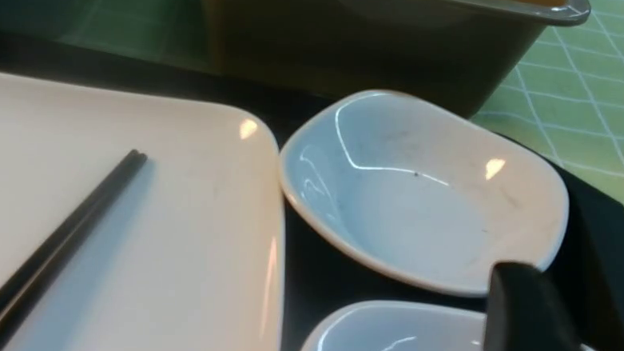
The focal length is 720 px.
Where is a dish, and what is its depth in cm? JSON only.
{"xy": [433, 200], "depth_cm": 36.7}
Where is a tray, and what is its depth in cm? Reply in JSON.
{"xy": [600, 272], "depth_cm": 30.1}
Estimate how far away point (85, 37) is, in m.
0.44
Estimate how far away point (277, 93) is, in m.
0.40
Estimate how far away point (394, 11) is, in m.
0.38
